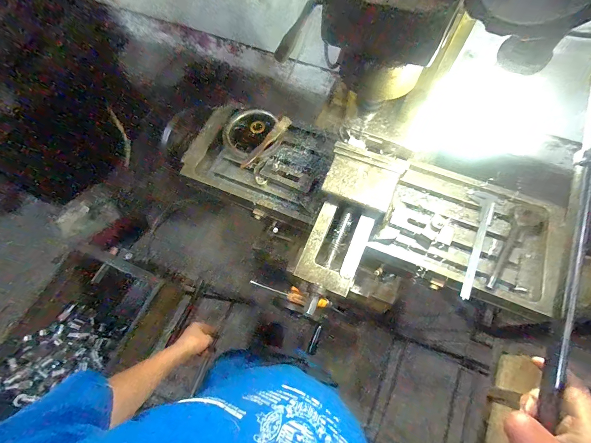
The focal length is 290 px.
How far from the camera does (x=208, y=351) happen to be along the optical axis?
70.9cm

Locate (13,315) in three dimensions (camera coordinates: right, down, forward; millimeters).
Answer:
(-579, 192, 596)

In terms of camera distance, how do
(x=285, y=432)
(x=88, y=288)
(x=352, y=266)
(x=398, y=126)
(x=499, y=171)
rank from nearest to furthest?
(x=285, y=432)
(x=352, y=266)
(x=398, y=126)
(x=499, y=171)
(x=88, y=288)

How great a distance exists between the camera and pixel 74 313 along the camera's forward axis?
68.1 cm

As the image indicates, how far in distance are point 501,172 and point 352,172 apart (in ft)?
1.16

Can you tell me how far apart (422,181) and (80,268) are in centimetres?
82.5

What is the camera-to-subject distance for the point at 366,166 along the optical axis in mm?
528

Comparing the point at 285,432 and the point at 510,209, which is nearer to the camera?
the point at 285,432

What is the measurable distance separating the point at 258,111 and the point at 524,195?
1.959 feet

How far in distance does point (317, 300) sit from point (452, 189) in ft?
1.34

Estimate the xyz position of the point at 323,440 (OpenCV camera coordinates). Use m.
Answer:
(0.028, 0.210, 0.278)

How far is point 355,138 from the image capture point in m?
0.54

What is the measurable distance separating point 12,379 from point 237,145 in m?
0.66

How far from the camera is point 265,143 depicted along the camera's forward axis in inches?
25.36

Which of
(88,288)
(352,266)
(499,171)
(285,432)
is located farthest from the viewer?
(88,288)

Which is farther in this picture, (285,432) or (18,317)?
(18,317)

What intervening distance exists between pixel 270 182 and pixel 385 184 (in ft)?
0.84

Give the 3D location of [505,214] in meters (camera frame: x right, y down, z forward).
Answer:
(0.432, -0.015, 0.607)

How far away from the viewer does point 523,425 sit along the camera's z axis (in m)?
0.25

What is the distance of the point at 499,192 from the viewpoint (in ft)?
2.06

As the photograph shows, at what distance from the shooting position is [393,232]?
1.955 feet

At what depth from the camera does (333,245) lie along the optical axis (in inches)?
20.49

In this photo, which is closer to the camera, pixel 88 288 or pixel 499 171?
pixel 499 171
